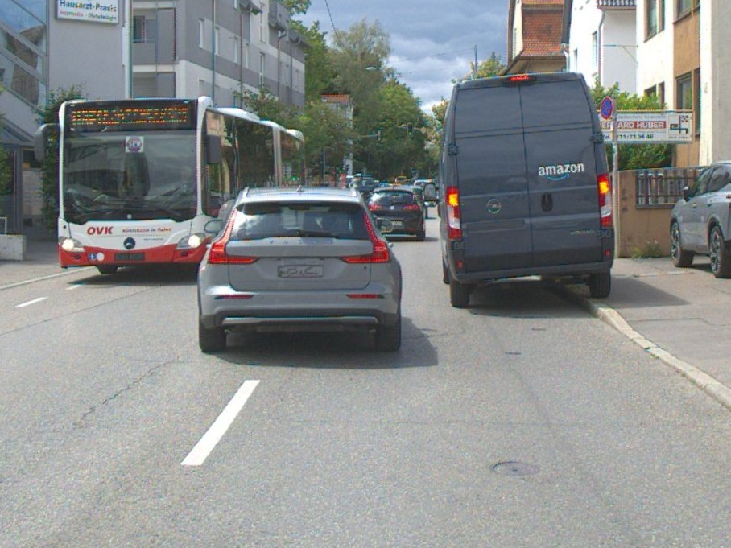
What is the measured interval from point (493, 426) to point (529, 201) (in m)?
7.53

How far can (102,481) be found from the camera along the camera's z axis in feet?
22.2

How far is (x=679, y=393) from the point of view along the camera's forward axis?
9.79 m

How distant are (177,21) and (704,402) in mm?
54166

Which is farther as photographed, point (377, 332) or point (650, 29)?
point (650, 29)

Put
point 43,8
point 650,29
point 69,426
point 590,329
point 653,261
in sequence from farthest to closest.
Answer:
1. point 43,8
2. point 650,29
3. point 653,261
4. point 590,329
5. point 69,426

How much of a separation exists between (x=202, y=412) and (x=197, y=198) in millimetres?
13122

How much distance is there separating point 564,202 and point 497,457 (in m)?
8.52

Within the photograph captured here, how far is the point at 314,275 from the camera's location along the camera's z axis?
11120 mm

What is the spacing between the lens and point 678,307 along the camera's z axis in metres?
14.8

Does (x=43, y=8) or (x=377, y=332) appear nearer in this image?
(x=377, y=332)

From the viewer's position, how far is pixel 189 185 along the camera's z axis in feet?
71.4

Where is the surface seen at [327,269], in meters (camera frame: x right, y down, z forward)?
(-0.32, -0.04, 10.97)

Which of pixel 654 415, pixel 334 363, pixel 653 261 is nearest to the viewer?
pixel 654 415

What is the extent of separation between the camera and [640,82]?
37798 mm

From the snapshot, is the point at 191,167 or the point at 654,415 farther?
the point at 191,167

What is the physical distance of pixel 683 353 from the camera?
1183cm

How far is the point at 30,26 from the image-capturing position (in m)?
42.1

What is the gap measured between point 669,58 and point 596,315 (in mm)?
20046

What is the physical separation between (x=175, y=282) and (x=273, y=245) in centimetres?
1067

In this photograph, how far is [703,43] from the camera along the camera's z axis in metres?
29.9

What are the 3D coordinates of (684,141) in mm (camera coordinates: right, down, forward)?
(7318, -2906, 29618)

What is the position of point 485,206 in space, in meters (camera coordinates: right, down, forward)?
(1.46, -0.78, 15.68)
